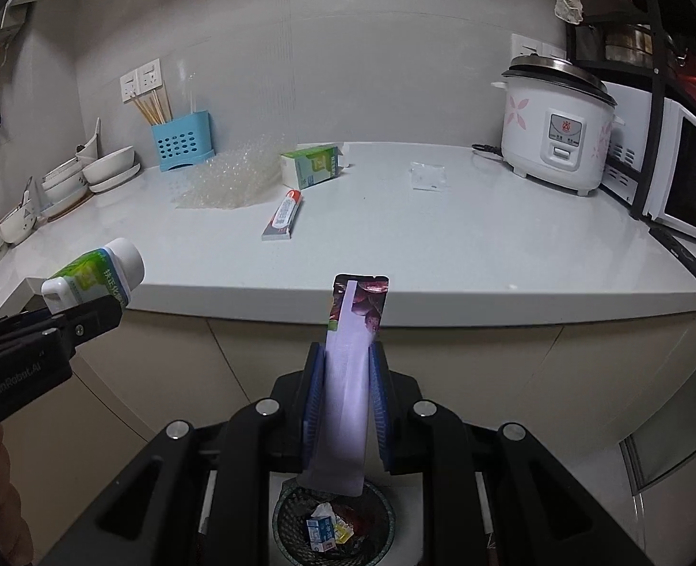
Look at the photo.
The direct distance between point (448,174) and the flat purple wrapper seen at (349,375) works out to 427 millimeters.
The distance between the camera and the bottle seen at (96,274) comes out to 118 millimeters.
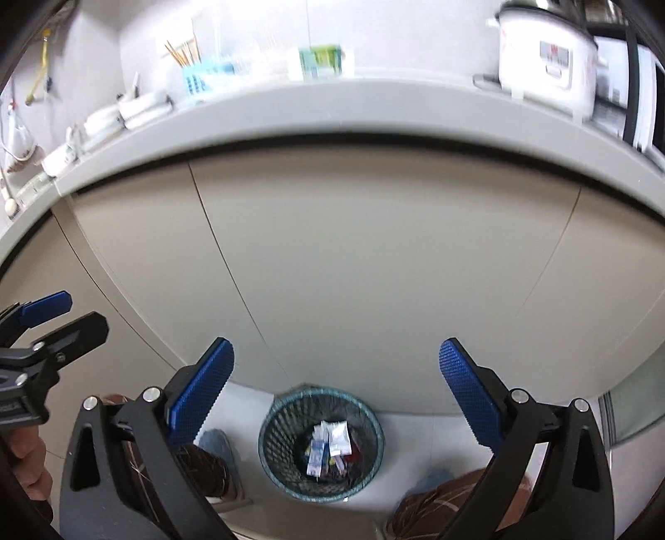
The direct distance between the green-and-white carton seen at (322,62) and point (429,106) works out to 275 millimeters.
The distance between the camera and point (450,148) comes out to 164 millimeters.
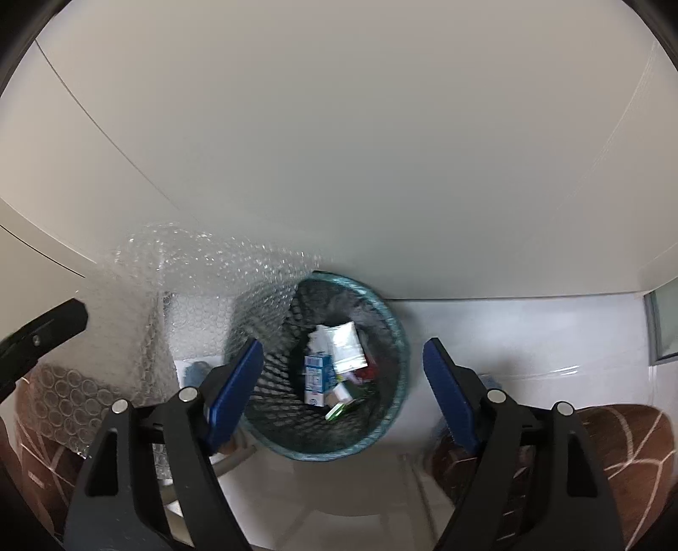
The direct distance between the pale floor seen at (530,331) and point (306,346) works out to 545 millimeters.
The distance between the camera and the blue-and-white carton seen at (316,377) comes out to 480 millimeters.
